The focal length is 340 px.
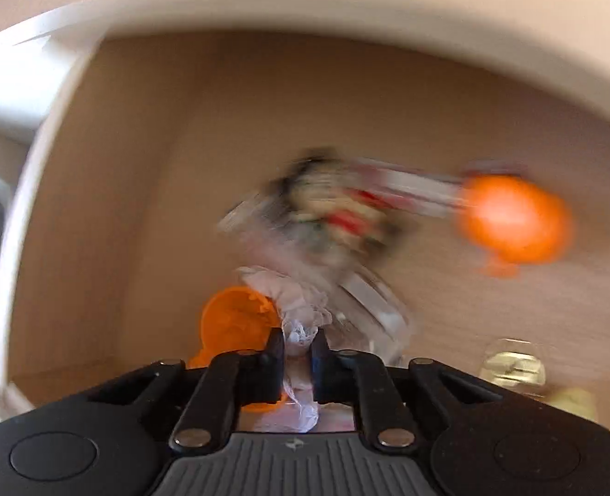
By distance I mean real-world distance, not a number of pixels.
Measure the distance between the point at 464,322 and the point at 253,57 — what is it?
0.209 meters

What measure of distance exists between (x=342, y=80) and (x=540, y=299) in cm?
17.1

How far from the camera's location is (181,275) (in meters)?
0.199

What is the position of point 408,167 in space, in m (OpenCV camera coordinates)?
(0.056, -0.044, 0.179)

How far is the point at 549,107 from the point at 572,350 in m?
0.148

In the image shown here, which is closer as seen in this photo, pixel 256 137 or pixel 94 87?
pixel 94 87

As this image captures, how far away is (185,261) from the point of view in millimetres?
199

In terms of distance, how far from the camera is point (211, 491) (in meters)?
0.041

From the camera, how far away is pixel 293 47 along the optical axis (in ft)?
0.660

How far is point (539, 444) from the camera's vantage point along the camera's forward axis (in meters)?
0.047

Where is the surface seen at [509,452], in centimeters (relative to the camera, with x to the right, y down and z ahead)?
(3.8, 3.7, 4.6)

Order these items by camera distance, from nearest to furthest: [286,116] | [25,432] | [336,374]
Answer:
[25,432]
[336,374]
[286,116]

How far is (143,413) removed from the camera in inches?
2.26

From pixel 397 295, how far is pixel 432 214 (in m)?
0.047

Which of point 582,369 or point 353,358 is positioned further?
point 582,369

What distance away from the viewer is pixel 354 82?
19.1 cm

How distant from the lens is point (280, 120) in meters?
0.196

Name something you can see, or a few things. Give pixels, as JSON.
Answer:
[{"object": "open drawer", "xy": [116, 229]}, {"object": "small clear container", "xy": [513, 363]}, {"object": "clear plastic bag", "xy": [305, 308]}, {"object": "orange pumpkin-shaped toy", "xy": [515, 220]}]
